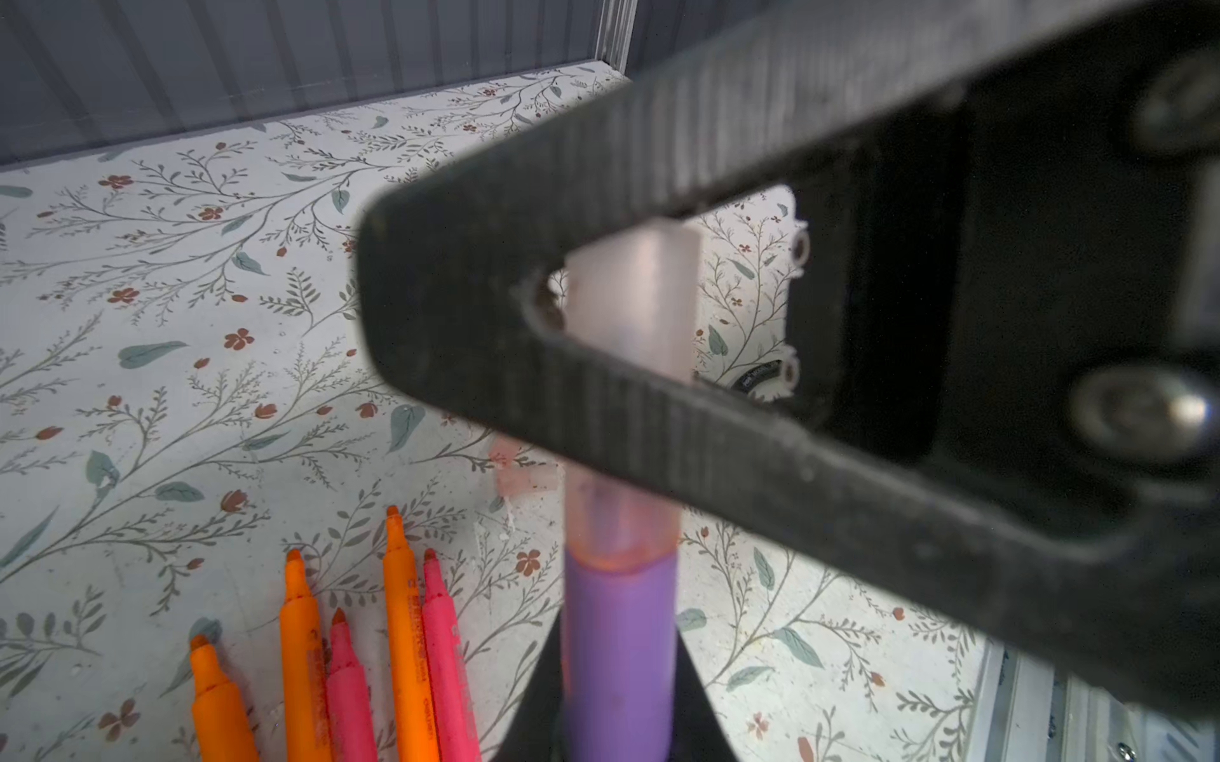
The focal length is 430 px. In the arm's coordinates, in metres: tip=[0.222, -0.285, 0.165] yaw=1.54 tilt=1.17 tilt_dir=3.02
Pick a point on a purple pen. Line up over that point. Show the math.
Purple pen: at (621, 647)
Where the gripper would land: (551, 694)
Error right in the picture ≈ -0.008 m, ignoring height (the point only appears right of the landing spot because of the viewpoint)
Error up in the picture ≈ -0.012 m, ignoring height (the point only appears above the landing spot because of the viewpoint)
Picture right, in the arm's axes = (cos(yaw), sin(yaw)) = (cos(1.54), sin(1.54)) = (0.031, 1.000)
Picture up, in the arm's axes = (-sin(yaw), cos(yaw)) = (-1.000, 0.031)
Move = error right × picture right + error up × picture up = -0.008 × (0.031, 1.000) + (-0.012) × (-1.000, 0.031) = (0.012, -0.008) m
Goal = tip + move = (0.222, -0.285) + (0.012, -0.008) = (0.234, -0.293) m
Distance to move = √(0.012² + (-0.008)²) = 0.014 m
Lined up already (within 0.02 m)? 0.014 < 0.02, so yes
